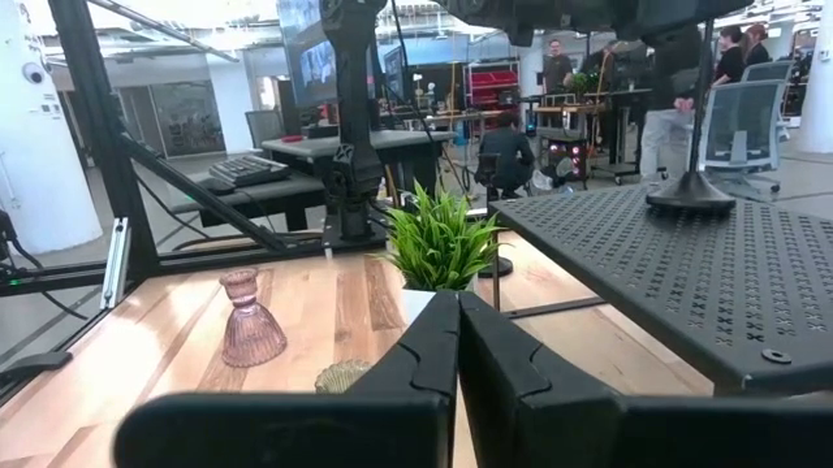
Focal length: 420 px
Along the approach axis only, how far from the fingertips to the black holder at <690, 194> (m)? Roughly is fine.
Answer: Still 0.25 metres.
how much do we shift the wrist sideways to center the fingers on the black holder at <690, 194>
Answer in m. Roughly is fine.
Answer: My estimate is 0.22 metres right.
